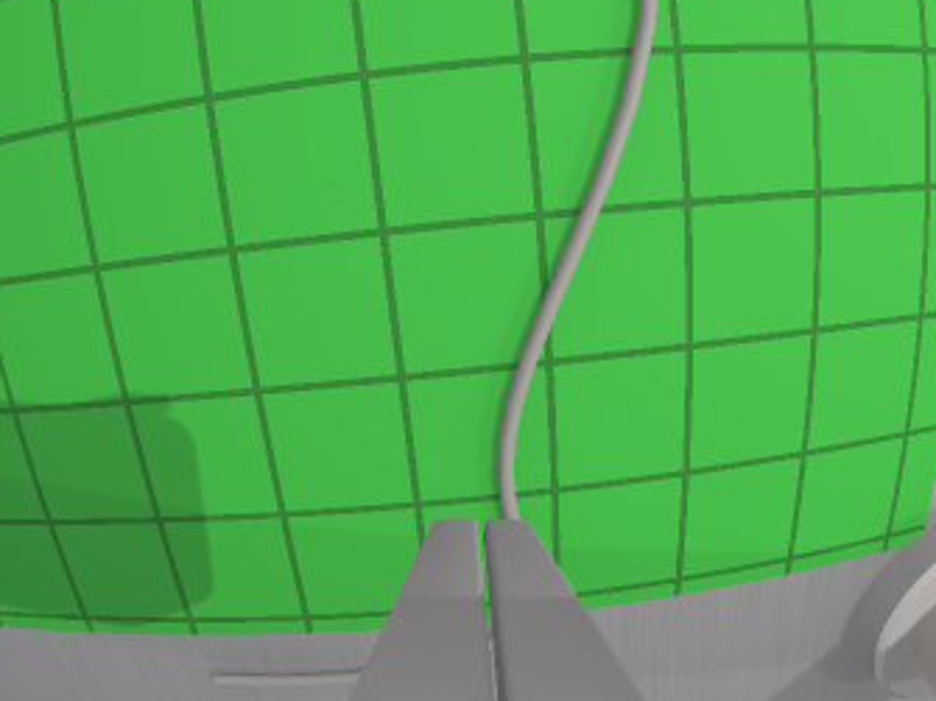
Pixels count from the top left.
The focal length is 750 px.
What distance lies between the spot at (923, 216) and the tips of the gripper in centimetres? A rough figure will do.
20
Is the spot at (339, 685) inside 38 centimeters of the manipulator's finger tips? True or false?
true
